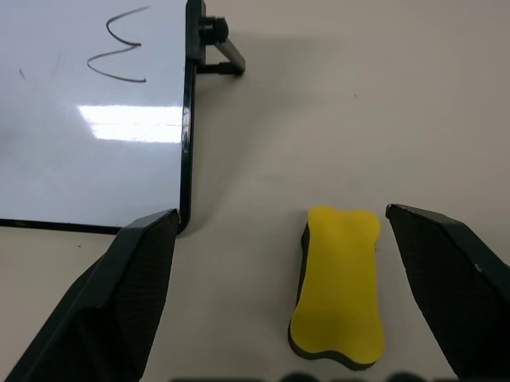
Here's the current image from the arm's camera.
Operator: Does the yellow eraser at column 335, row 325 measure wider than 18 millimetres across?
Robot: yes
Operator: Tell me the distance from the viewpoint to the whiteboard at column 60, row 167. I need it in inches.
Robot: Close to 6.8 inches.
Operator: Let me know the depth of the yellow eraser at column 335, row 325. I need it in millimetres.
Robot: The depth is 135 millimetres.
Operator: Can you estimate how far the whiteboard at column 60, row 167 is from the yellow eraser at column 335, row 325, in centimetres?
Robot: Approximately 16.3 centimetres.
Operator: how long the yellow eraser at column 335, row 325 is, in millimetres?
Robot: Estimated 68 millimetres.
